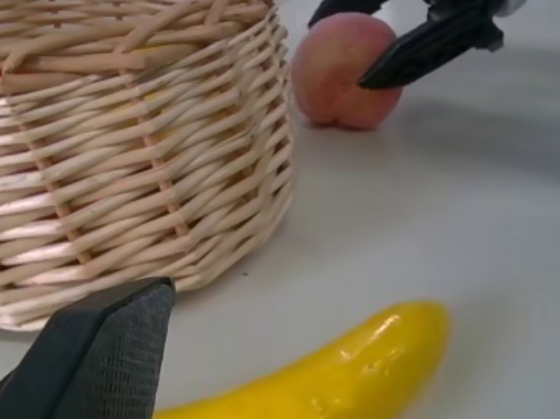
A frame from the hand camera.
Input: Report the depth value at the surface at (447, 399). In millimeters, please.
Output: 196 mm
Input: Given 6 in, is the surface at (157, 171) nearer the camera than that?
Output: Nope
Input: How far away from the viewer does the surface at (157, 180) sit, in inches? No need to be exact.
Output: 8 in
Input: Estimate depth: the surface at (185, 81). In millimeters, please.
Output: 209 mm
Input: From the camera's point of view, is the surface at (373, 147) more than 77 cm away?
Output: Nope
